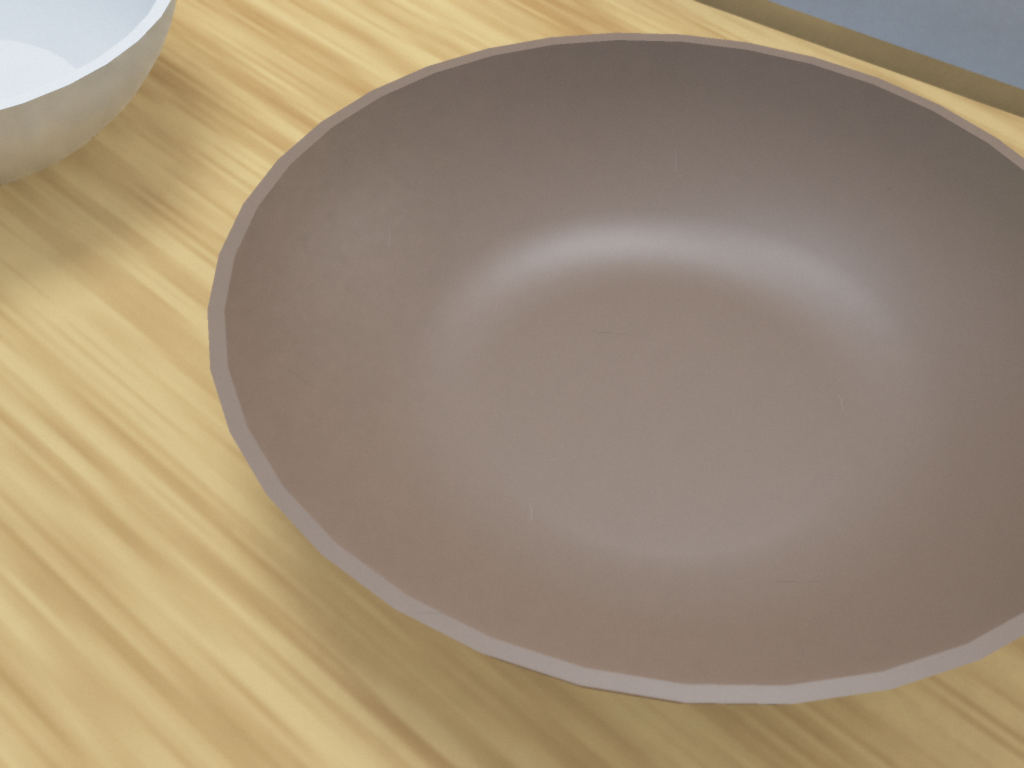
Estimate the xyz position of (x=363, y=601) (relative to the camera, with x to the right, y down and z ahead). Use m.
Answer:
(-0.026, 0.039, 0.250)

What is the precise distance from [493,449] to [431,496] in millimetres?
18

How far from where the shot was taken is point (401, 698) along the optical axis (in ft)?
0.776

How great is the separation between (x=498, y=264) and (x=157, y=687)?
0.117 metres

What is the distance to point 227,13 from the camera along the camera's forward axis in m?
0.380

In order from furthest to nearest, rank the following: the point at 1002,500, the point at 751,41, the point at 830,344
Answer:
the point at 751,41, the point at 830,344, the point at 1002,500

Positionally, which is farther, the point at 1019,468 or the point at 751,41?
the point at 751,41

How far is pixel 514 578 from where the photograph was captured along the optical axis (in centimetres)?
24.5

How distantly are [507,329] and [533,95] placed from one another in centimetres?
5.6

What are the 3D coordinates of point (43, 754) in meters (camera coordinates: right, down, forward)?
(-0.076, 0.060, 0.227)

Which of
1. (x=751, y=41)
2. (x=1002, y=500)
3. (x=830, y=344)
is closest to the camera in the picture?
(x=1002, y=500)

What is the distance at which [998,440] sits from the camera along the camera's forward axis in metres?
0.264

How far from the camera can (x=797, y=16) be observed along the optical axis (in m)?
0.377

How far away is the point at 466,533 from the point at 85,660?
69 mm

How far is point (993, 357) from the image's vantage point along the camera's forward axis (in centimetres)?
27.7

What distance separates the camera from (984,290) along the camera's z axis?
0.285 meters

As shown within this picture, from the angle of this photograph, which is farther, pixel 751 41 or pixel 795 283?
pixel 751 41

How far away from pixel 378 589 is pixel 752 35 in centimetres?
23.0

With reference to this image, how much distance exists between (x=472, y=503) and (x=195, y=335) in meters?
0.075

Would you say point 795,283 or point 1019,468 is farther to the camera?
point 795,283

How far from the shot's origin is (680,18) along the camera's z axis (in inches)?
15.20

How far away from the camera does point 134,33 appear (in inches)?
11.81

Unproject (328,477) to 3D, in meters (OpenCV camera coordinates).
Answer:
(-0.032, 0.016, 0.244)
